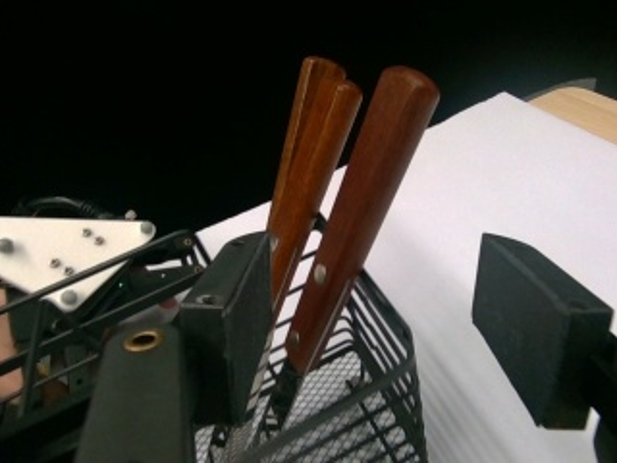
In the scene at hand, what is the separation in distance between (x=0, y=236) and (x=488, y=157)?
0.372m

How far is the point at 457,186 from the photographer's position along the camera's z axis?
1.212 ft

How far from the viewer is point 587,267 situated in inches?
10.97

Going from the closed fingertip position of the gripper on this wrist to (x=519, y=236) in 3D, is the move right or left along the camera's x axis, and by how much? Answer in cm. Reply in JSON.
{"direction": "right", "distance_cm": 14.7}

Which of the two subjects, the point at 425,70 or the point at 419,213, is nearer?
the point at 419,213

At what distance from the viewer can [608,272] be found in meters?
0.271

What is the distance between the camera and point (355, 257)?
0.127 metres

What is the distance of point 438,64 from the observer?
1.068 m

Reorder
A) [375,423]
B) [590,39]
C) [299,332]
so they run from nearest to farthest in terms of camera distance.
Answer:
1. [299,332]
2. [375,423]
3. [590,39]

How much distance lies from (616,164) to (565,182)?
0.048 metres

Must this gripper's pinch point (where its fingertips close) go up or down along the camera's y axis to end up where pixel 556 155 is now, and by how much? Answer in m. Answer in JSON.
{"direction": "up", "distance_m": 0.076}

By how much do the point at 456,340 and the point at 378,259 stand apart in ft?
0.298

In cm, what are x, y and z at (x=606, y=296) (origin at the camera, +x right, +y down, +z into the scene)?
(19.4, 4.2, 25.9)

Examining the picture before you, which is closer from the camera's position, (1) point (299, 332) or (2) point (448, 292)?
(1) point (299, 332)

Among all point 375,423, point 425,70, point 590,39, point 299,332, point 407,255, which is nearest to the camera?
point 299,332

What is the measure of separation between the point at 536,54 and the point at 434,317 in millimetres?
1198

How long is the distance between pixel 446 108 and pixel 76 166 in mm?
939

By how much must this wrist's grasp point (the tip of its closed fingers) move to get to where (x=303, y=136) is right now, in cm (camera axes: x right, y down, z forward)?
(-1.7, -4.0, 3.6)

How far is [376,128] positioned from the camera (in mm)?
111

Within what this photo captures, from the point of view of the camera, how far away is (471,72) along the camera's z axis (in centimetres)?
111.8

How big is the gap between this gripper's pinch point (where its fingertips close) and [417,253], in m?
0.225

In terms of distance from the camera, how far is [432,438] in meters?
0.226

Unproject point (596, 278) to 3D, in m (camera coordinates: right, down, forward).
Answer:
(0.195, 0.032, 0.270)

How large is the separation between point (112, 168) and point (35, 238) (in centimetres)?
80.2

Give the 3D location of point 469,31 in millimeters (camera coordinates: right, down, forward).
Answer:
(412, -510, 1041)

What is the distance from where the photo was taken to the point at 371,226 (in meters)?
0.122

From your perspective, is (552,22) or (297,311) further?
(552,22)
